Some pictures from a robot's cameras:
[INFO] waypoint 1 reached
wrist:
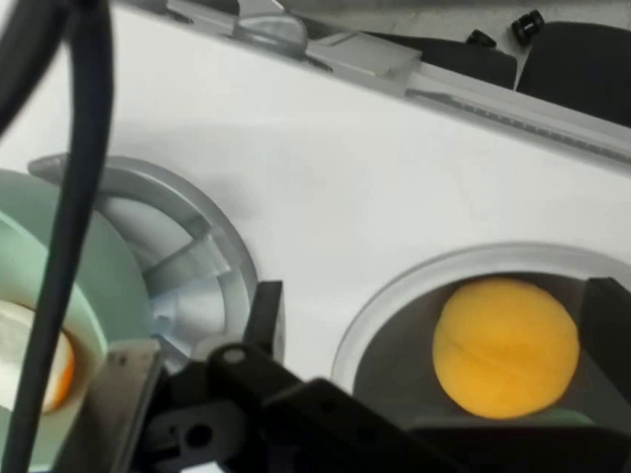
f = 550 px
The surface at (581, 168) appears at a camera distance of 19.6cm.
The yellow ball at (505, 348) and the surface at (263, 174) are 12.9cm apart.
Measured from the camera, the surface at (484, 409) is 24.7cm away.
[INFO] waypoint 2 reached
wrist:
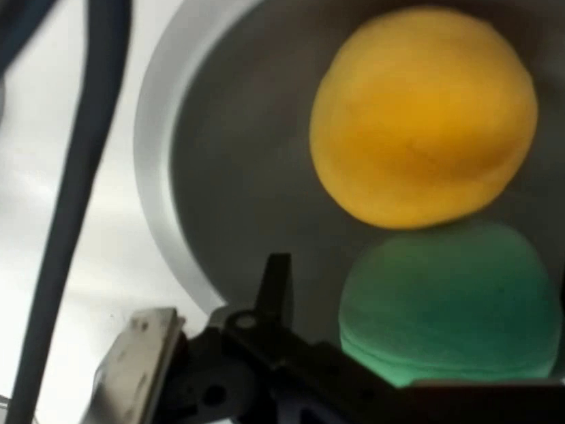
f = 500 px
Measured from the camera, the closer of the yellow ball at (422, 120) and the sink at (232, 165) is the yellow ball.
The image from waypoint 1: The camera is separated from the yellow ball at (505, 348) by 23.6cm.
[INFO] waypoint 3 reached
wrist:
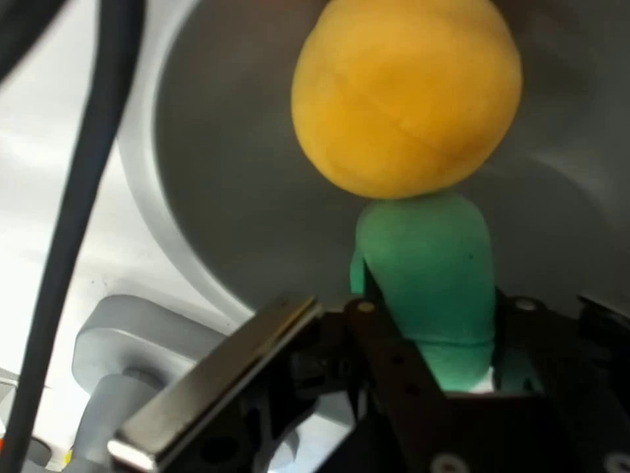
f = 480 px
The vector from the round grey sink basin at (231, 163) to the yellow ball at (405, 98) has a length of 6.5cm.
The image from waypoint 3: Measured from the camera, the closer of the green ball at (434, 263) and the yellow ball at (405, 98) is the yellow ball.
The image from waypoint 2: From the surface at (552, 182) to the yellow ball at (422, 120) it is 5.0cm.
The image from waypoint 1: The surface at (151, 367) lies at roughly 11.2cm from the camera.
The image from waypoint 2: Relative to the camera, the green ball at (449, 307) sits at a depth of 12.9cm.
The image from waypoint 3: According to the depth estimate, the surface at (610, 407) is 8.0cm from the camera.
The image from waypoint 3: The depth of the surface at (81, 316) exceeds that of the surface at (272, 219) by 3.8cm.
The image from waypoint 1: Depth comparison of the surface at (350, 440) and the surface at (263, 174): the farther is the surface at (263, 174).
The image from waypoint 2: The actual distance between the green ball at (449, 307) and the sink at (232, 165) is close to 7.6cm.
